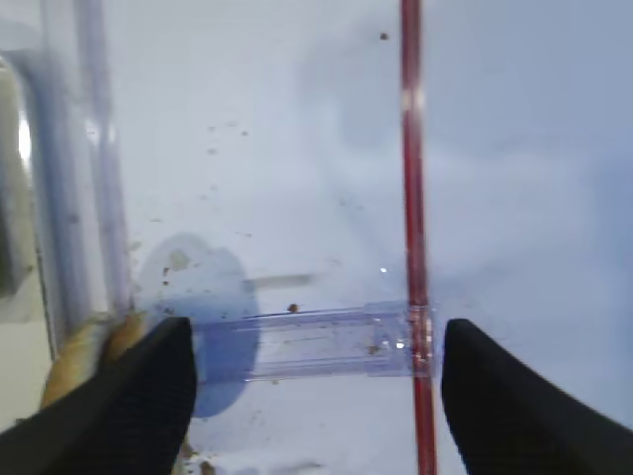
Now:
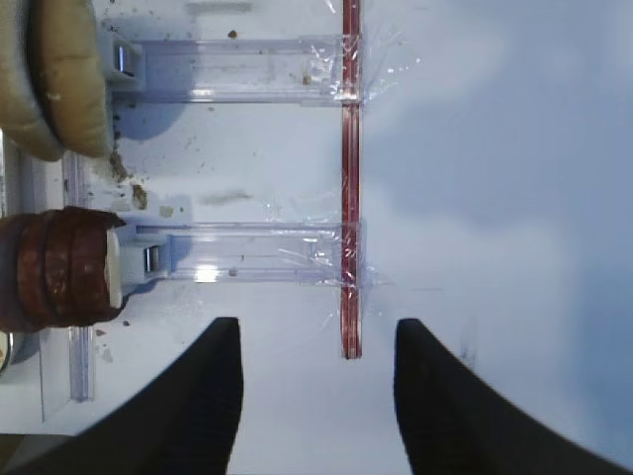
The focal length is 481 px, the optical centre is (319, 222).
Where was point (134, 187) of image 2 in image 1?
[201, 465]
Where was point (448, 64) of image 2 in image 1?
[524, 326]
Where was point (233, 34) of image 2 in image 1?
[294, 307]
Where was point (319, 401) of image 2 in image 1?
out of view
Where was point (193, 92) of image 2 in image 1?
[256, 367]
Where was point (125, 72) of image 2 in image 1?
hidden
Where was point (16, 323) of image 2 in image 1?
out of view
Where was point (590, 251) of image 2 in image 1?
out of view
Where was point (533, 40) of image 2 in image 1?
[615, 297]
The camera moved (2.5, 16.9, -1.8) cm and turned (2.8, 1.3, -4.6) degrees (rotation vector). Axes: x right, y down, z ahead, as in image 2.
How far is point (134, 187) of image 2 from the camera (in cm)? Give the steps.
In image 1: (201, 465)
Lens distortion: small
Corrected for the turn = (201, 465) rotated by (-2.8, -1.3, 4.6) degrees = (165, 486)
Disparity in y = 486 - 187 = 299 px
Pixels from centre = 486 - 222 = 264 px
Depth = (focal length * move down - pixels from centre * move ahead) / disparity = (481 * 16.9 - 264 * (-1.8)) / 299 = (8128.9 - (-475.2)) / 299 = 8604.1 / 299 = 28.8 cm
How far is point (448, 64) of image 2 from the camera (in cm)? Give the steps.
In image 1: (524, 326)
Lens distortion: small
Corrected for the turn = (524, 326) rotated by (-2.8, -1.3, 4.6) degrees = (504, 366)
Disparity in y = 366 - 64 = 302 px
Pixels from centre = 366 - 222 = 144 px
Depth = (focal length * move down - pixels from centre * move ahead) / disparity = (481 * 16.9 - 144 * (-1.8)) / 302 = (8128.9 - (-259.2)) / 302 = 8388.1 / 302 = 27.8 cm
